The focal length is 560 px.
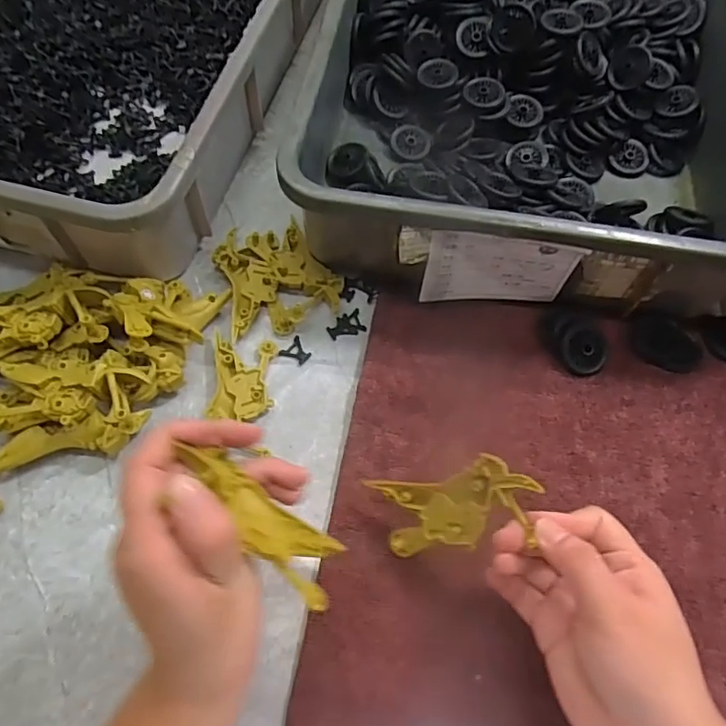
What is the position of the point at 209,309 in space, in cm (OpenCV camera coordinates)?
(-11.6, -4.0, 42.8)

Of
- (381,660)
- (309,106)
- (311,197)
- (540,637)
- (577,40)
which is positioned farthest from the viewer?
(577,40)

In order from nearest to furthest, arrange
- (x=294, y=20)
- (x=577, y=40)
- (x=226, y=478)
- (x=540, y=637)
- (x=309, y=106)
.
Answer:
(x=226, y=478)
(x=540, y=637)
(x=309, y=106)
(x=577, y=40)
(x=294, y=20)

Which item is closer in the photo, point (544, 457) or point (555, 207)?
point (544, 457)

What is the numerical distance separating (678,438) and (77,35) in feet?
2.117

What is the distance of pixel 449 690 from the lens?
12.89 inches

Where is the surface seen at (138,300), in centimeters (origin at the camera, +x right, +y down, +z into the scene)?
(-16.2, -4.5, 40.7)

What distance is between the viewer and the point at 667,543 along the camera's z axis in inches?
14.45

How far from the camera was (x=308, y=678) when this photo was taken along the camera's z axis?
0.326m

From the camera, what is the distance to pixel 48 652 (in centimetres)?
33.7

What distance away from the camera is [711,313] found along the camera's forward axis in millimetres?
457

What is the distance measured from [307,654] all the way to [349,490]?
10.0 centimetres

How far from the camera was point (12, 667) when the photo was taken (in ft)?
1.095

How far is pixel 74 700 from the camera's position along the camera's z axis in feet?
1.071

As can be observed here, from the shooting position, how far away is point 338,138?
1.736 ft

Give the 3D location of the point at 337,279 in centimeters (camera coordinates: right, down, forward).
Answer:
(-2.1, -6.7, 45.4)

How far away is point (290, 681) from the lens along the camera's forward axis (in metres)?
0.333

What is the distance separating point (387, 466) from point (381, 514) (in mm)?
34

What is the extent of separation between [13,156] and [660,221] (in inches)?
21.88

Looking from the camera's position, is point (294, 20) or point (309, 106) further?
point (294, 20)

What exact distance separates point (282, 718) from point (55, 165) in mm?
474

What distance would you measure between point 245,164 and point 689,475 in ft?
1.451

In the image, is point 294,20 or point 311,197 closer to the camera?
point 311,197
